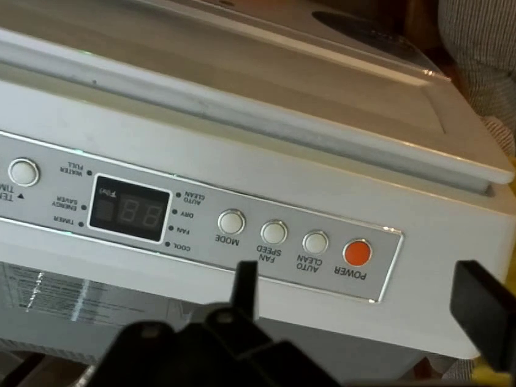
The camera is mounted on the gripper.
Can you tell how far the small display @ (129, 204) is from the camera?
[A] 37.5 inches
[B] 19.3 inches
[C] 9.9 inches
[C] 9.9 inches
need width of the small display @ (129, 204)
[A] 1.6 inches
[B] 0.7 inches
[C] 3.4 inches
[A] 1.6 inches
